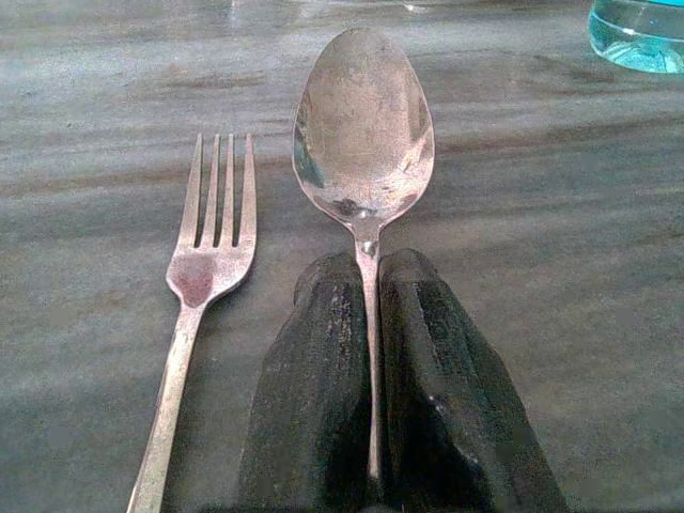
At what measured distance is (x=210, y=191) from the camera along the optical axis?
0.144 meters

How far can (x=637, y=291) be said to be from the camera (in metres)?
0.117

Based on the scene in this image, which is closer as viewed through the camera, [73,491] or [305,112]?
[73,491]

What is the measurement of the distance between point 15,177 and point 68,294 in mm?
67

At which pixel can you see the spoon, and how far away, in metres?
[362,123], 0.124 metres

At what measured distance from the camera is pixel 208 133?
17.1 cm

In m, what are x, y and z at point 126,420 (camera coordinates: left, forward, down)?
(0.046, 0.092, 0.036)

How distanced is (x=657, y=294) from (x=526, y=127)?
86 millimetres

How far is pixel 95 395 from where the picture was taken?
9.6 cm

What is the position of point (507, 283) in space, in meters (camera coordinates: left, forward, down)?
(-0.045, 0.119, 0.009)

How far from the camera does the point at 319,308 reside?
75 mm

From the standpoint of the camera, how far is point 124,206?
0.459ft

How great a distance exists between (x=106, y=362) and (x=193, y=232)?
4.4cm

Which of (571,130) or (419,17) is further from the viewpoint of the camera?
(419,17)

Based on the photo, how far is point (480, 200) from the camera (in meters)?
0.143

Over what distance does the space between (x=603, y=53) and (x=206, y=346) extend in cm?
23.7

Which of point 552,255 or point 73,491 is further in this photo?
point 552,255

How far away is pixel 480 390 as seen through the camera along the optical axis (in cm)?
6.1
